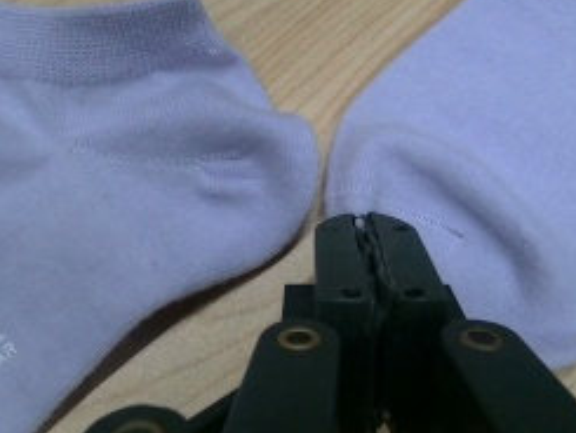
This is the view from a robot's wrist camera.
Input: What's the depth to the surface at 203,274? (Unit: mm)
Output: approximately 110 millimeters
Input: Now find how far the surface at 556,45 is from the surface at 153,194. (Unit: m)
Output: approximately 0.11 meters
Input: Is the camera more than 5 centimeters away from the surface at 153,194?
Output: yes
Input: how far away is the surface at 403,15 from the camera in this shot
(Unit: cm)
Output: approximately 14 centimeters
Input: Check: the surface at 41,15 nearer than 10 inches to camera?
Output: yes
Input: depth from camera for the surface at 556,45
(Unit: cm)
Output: approximately 13 centimeters
